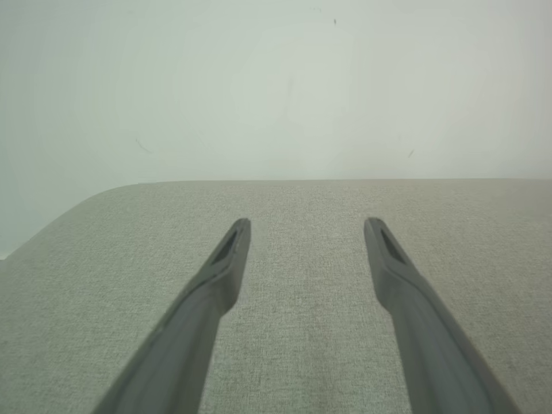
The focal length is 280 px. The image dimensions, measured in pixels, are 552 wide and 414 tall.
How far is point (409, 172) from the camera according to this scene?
627 mm

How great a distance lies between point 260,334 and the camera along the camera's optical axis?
8.20 inches

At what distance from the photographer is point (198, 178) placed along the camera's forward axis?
0.655m

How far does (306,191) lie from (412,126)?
337 millimetres

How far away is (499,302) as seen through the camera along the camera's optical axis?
0.212m

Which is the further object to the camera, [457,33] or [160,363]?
[457,33]

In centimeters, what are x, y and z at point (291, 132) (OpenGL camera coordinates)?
(3.5, 15.9, -60.2)

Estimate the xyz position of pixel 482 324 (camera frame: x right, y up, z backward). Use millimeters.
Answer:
(163, -93, -198)

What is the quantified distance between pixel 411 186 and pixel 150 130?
527 millimetres

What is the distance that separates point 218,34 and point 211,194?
0.317m

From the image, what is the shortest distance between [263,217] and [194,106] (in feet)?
1.160

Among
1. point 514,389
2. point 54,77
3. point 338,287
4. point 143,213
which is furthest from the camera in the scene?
point 54,77

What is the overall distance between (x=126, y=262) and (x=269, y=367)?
191mm

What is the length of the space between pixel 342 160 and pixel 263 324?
481 mm

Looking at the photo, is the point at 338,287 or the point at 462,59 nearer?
the point at 338,287

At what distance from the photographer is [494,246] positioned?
27.1 cm

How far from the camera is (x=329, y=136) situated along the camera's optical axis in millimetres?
601

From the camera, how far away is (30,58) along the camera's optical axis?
0.560 meters

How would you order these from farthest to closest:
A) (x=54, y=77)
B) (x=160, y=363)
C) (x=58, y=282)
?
1. (x=54, y=77)
2. (x=58, y=282)
3. (x=160, y=363)

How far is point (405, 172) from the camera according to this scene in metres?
0.627

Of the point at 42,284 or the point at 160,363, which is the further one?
the point at 42,284

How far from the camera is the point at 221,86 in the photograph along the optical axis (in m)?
0.570

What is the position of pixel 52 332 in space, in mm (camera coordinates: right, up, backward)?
(-179, -101, -228)
